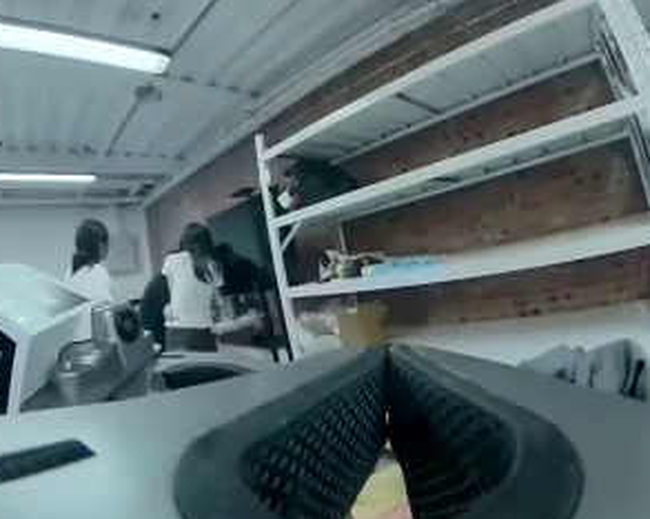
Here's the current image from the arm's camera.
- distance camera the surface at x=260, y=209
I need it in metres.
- 2.35 m
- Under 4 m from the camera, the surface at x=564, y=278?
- Yes
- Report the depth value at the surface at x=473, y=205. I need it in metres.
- 1.72 m
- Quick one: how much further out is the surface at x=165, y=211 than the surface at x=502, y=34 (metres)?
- 3.92 m
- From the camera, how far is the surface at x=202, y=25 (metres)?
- 1.93 m
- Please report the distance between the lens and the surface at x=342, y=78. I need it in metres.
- 2.25 m
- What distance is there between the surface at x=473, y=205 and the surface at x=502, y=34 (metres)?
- 0.99 m
